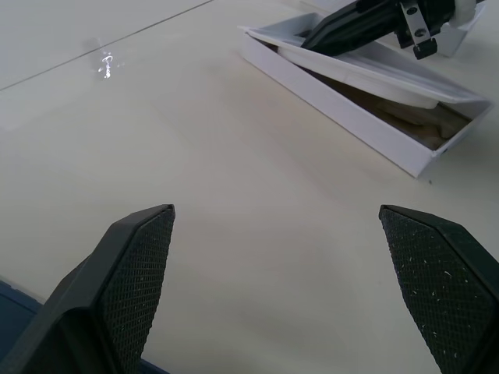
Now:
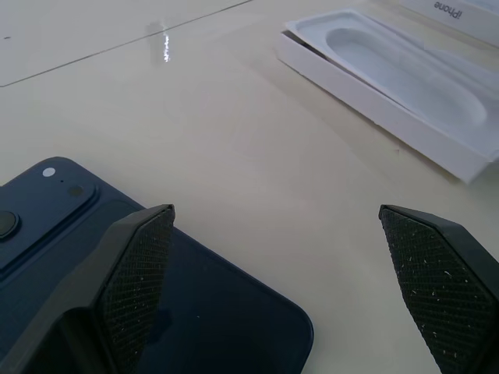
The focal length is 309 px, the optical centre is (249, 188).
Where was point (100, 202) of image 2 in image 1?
moved
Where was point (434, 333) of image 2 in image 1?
on the gripper
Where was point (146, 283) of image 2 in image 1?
on the gripper
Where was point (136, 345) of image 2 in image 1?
on the gripper
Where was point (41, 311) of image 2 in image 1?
on the gripper
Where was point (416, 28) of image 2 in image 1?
hidden
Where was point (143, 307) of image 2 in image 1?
on the gripper
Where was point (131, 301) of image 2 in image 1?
on the gripper
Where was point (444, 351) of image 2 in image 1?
on the gripper
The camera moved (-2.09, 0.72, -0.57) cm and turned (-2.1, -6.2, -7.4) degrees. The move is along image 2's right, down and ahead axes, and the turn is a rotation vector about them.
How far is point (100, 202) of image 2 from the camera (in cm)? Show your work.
In image 1: it moved, so can't triangulate
Estimated depth ≈ 14.7 cm
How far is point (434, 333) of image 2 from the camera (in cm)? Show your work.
In image 1: it moves with the camera, so can't triangulate
Estimated depth ≈ 7.2 cm
